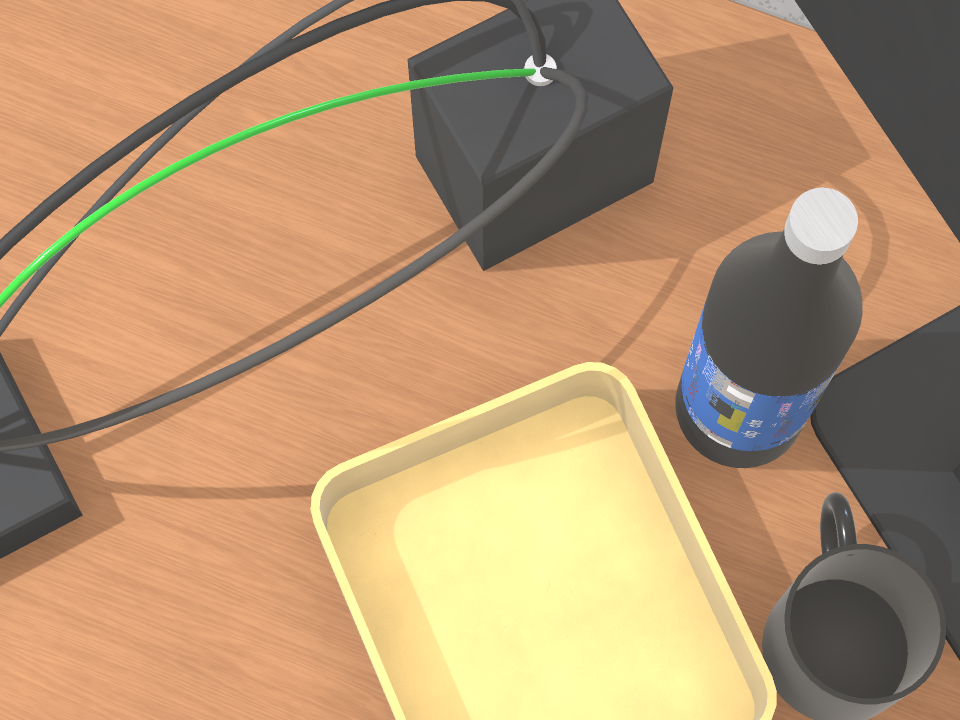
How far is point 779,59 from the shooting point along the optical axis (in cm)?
122.9

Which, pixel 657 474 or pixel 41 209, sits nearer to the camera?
pixel 41 209

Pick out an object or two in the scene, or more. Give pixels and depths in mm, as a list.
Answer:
- mug (853, 626): 1121 mm

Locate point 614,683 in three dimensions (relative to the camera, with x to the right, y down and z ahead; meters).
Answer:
(0.075, 0.181, 1.113)

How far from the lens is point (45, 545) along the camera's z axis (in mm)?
1140

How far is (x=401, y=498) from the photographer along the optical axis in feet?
3.755

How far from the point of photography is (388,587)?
1129 millimetres

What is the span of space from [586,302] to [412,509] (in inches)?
6.40

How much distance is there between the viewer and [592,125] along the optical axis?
1.065 metres

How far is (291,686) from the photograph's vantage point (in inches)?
43.94

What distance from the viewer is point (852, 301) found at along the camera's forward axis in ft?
3.169

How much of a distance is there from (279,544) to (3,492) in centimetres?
15.7

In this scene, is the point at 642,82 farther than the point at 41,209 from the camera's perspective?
Yes

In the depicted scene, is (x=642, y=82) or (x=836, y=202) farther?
(x=642, y=82)

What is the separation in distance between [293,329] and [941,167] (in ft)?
1.284

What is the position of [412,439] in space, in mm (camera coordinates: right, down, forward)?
(-37, 44, 1101)

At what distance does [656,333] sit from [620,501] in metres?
0.105

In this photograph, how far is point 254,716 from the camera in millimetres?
1111
